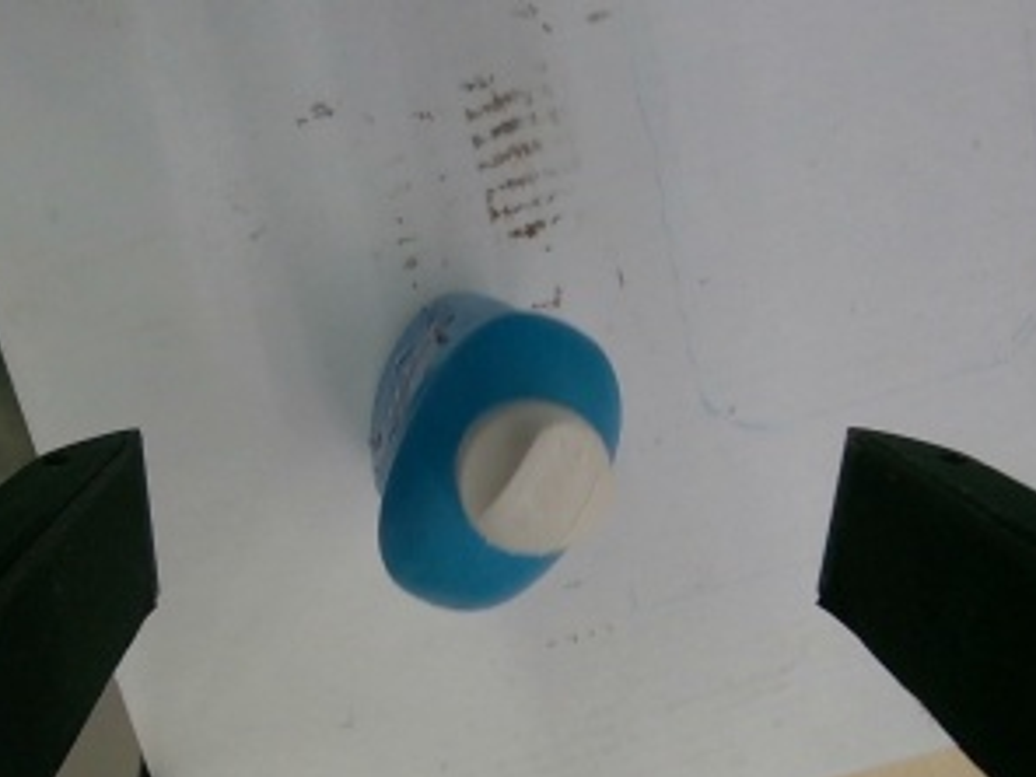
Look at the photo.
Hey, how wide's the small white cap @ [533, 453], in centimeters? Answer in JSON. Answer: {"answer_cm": 3.3}
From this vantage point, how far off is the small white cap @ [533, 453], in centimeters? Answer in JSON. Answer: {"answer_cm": 16.4}
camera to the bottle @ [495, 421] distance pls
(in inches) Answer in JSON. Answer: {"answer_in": 6.7}
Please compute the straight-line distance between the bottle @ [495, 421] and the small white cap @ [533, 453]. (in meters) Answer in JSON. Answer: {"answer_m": 0.012}
